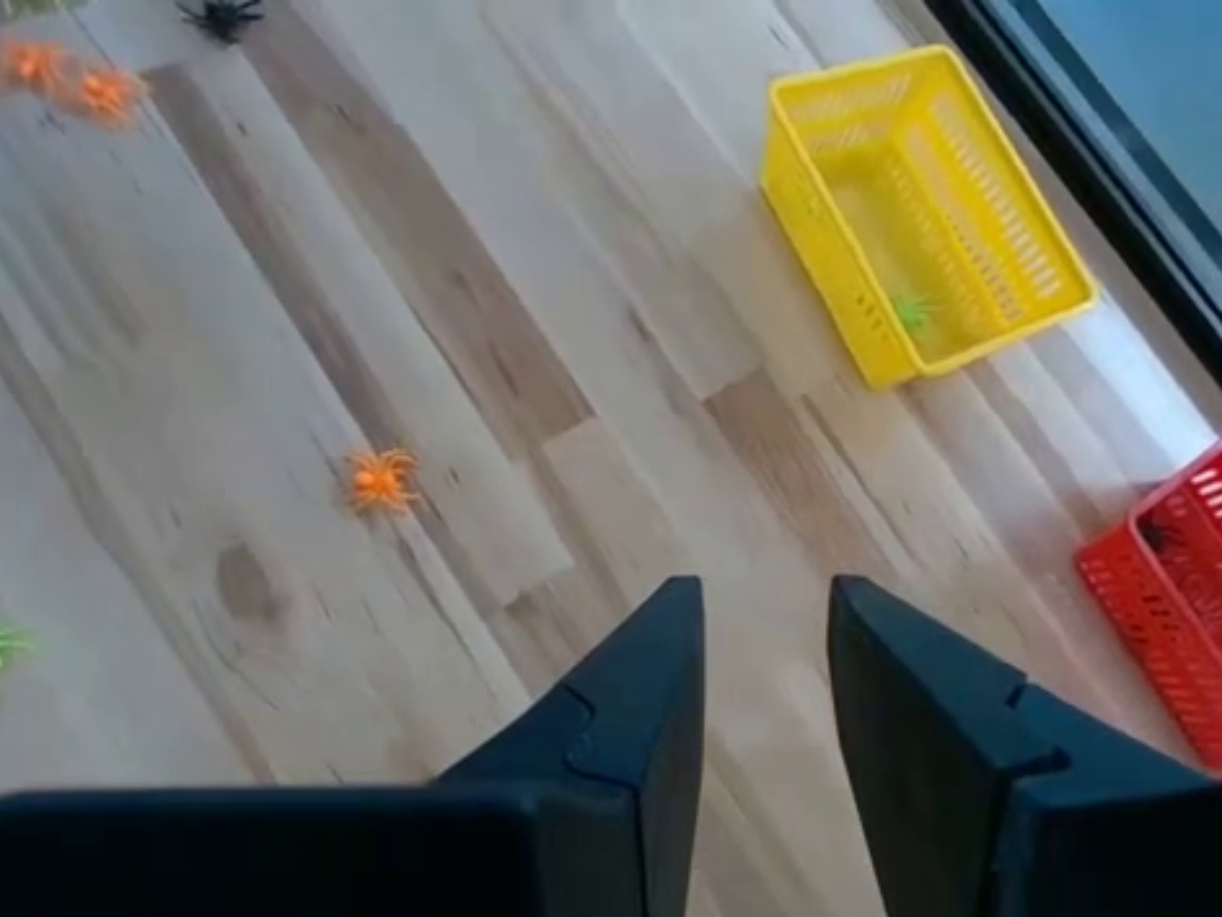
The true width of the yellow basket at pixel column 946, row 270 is 116 mm.
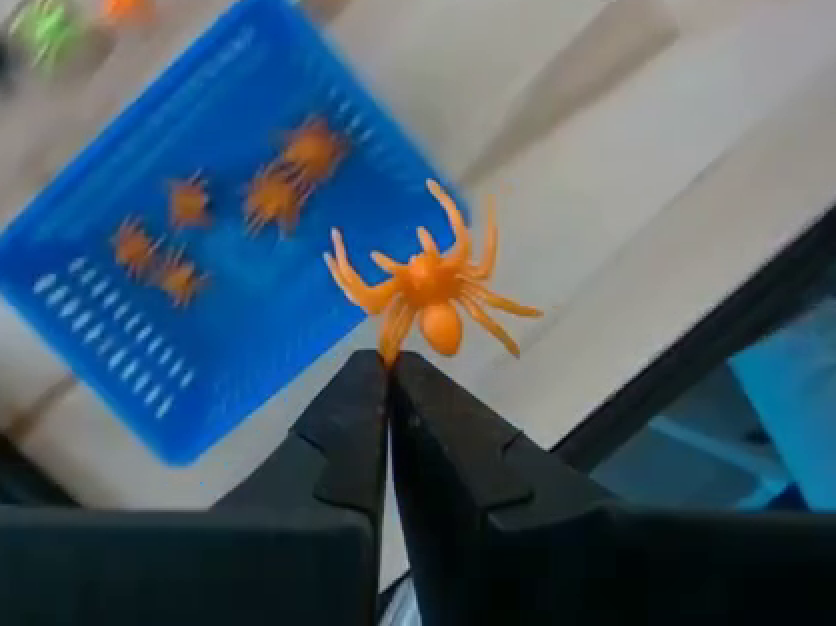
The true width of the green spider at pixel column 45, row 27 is 25 mm.
